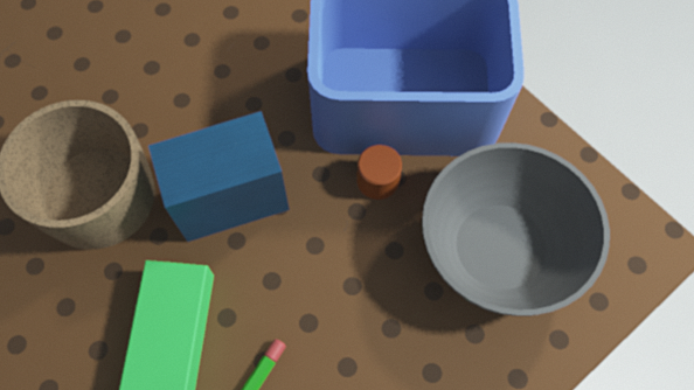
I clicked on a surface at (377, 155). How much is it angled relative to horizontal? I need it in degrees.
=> 0
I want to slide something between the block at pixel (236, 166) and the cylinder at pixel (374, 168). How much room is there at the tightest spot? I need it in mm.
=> 46
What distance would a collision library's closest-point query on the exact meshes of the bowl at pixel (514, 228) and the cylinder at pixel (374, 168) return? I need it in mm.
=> 25
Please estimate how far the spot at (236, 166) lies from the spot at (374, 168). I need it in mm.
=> 84
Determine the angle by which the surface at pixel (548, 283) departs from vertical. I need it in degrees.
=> 44
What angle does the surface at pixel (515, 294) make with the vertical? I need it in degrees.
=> 48
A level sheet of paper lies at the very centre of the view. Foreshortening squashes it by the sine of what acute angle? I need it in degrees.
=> 66
